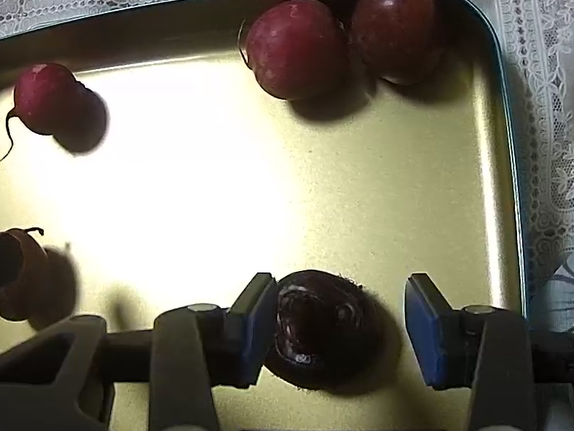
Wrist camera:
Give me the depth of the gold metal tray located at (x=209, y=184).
approximately 0.228 m
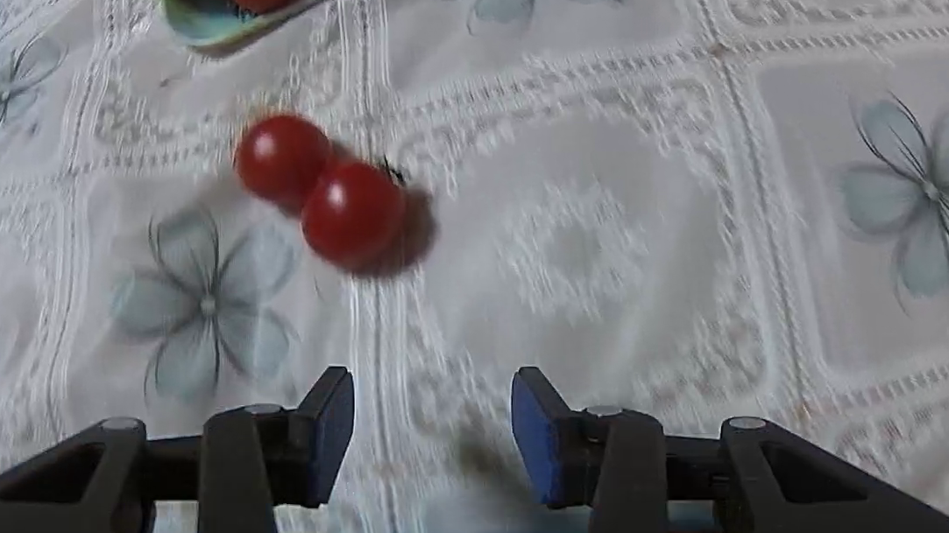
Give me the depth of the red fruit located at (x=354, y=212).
approximately 0.209 m
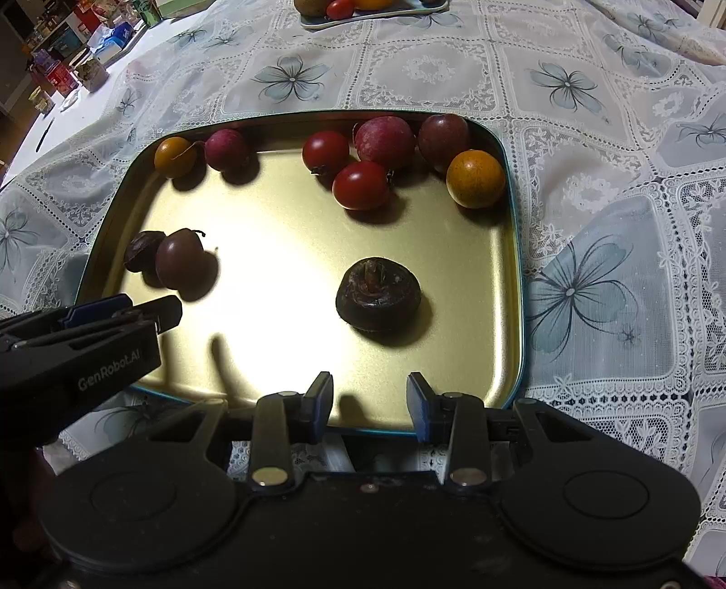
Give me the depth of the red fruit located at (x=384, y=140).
approximately 0.206 m
